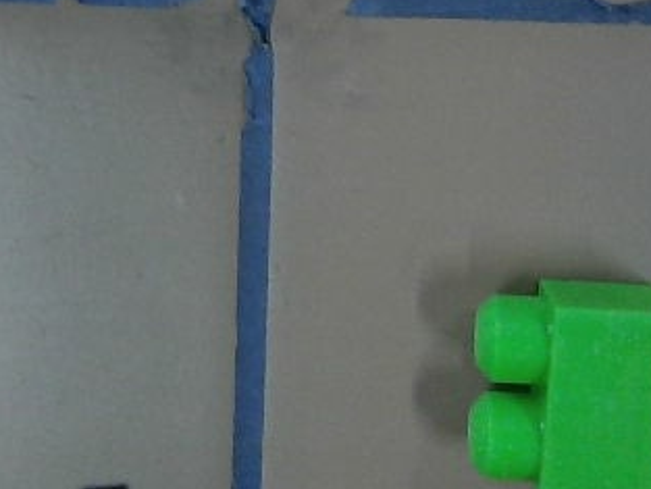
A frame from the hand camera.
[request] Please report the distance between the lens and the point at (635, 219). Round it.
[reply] 31 cm, roughly.
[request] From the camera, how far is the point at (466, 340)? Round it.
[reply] About 32 cm.
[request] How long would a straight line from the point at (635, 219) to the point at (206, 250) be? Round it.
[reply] Close to 14 cm.
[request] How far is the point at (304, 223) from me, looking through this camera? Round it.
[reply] The depth is 31 cm.
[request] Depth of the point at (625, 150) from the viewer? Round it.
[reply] About 30 cm.
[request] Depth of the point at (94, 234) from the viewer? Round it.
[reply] Approximately 32 cm.
